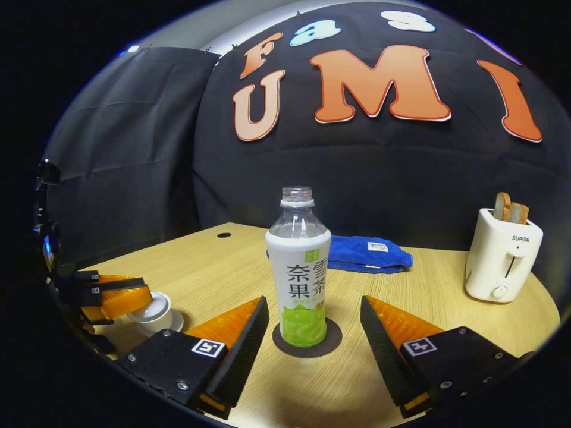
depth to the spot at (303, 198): 14.2 centimeters
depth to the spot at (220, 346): 6.8 centimeters
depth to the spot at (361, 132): 39.9 centimeters
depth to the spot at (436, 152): 30.0 centimeters
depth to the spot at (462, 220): 30.3 centimeters
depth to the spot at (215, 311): 24.3 centimeters
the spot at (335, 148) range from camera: 45.7 centimeters
